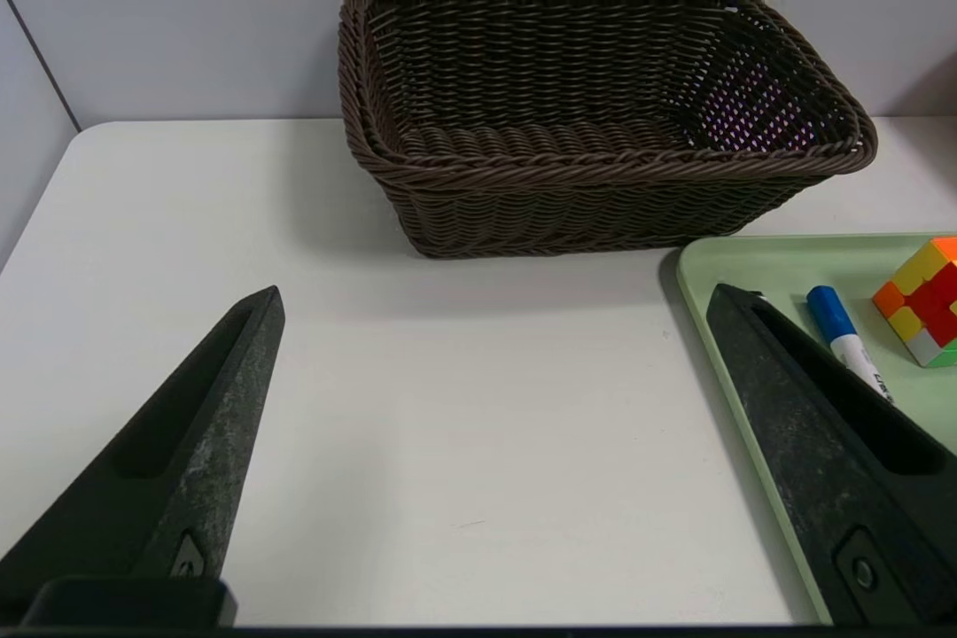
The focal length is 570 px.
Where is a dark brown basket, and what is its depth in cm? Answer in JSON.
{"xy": [573, 125], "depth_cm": 45.7}
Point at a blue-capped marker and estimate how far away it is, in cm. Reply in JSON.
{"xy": [833, 322], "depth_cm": 33.9}
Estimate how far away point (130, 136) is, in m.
0.443
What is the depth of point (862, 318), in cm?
35.9
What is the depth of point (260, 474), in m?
0.285
